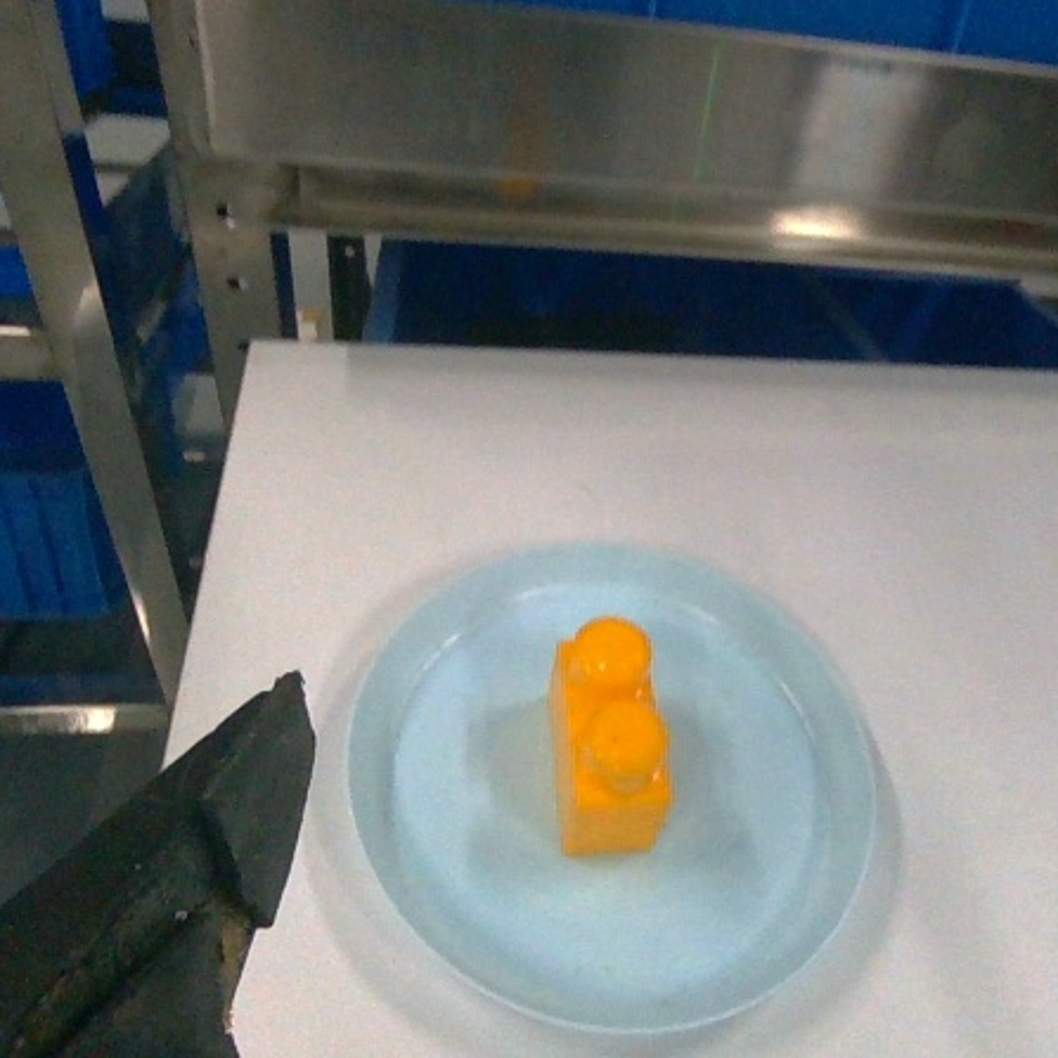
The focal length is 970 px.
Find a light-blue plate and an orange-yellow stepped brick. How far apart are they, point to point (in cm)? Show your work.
Light-blue plate: at (671, 938), depth ≈ 30.2 cm
Orange-yellow stepped brick: at (607, 725), depth ≈ 28.7 cm
Offset across the image ≈ 7.3 cm
Depth offset = 30.2 - 28.7 = 1.5 cm
Distance = sqrt(offset across the image^2 + depth offset^2) = sqrt(7.3^2 + 1.5^2) = 7.5 cm
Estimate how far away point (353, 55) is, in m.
0.380
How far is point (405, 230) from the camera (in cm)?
44.4
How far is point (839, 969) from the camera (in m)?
0.304
